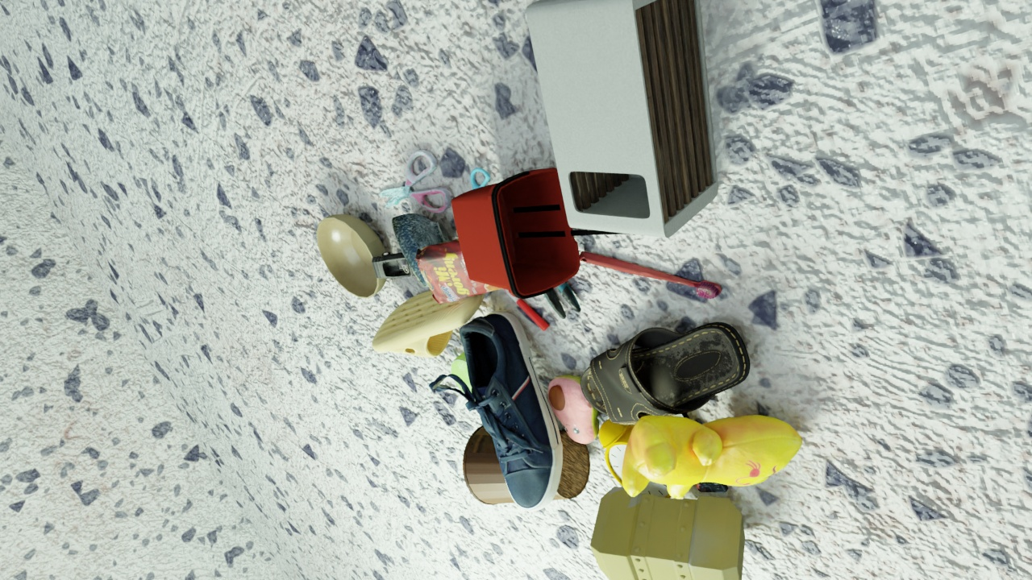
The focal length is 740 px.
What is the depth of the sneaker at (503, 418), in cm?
105.7
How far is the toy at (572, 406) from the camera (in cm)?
107.4
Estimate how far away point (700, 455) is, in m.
0.834
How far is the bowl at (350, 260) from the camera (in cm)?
124.9
